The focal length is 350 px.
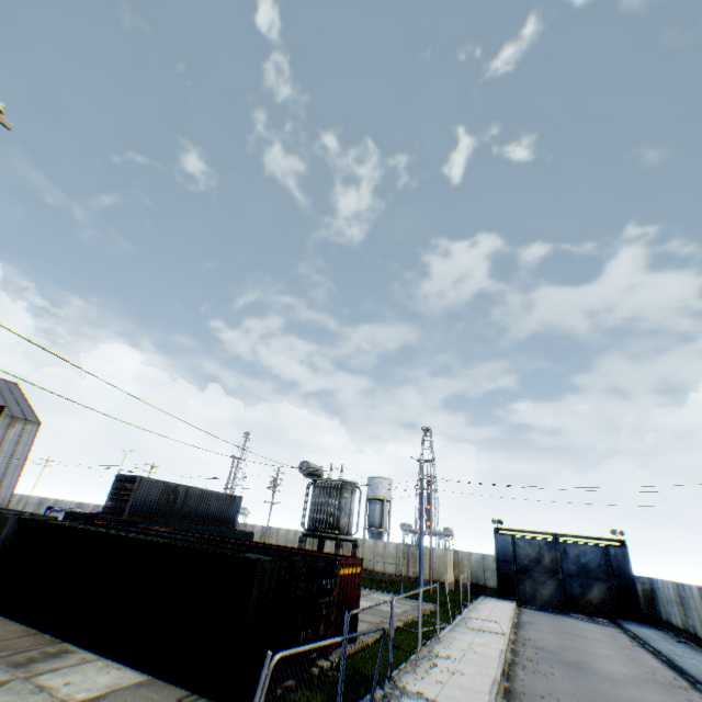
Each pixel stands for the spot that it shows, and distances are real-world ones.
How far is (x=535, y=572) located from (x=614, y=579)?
6.24m

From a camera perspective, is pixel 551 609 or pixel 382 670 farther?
pixel 551 609

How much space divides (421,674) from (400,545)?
85.3 ft

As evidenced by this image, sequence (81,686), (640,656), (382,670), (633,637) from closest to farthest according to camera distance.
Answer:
1. (81,686)
2. (382,670)
3. (640,656)
4. (633,637)

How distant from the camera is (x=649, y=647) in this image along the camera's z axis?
21.0 m

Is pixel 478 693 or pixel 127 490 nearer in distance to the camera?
pixel 478 693

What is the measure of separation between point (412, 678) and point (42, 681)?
10.2 m

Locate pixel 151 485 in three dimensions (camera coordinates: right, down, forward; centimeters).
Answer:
(-1546, 1044, 2727)

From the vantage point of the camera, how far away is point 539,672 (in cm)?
1404

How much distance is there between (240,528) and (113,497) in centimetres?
2132

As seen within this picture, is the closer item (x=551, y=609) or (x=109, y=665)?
(x=109, y=665)

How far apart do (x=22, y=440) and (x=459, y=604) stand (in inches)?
1894

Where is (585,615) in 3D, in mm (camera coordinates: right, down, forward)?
(20235, 22888, 30328)

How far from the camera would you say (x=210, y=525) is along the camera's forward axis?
32.0 metres

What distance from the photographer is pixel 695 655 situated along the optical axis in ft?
64.1

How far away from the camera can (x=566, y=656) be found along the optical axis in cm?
1691

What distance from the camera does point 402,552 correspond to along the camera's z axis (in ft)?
117

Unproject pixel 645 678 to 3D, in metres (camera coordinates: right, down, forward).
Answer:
(12.61, 14.02, 15.03)

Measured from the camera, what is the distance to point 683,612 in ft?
77.4

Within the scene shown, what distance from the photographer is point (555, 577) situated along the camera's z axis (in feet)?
107

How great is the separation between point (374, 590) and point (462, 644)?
15.7 m

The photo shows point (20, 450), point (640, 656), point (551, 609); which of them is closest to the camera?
point (640, 656)

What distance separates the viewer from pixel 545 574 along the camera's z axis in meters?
33.0
